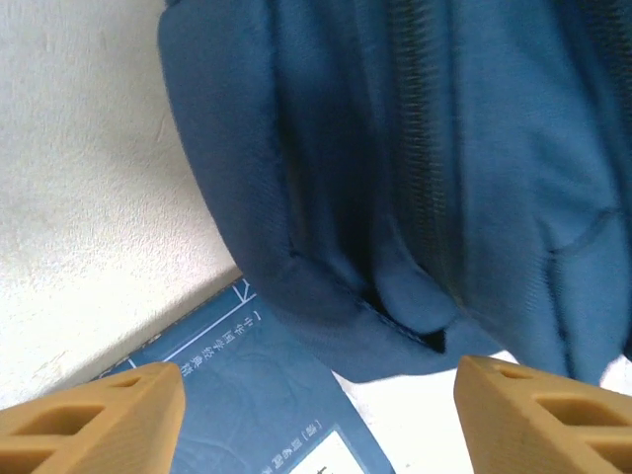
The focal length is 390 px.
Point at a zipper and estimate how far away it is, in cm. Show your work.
Position in the image: (427, 187)
Edge pixels: (392, 153), (455, 150)
Span in pixels = sqrt((455 - 392)^2 + (153 - 150)^2) = 63 px
Actual span ≈ 1.2 cm
Distance from the camera = focal length * actual span / span in pixels = 390 * 1.2 / 63 = 7.4 cm
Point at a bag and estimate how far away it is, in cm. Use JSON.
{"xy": [411, 165], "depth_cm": 7.5}
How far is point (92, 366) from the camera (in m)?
0.146
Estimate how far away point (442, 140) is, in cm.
7.0
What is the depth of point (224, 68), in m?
0.071
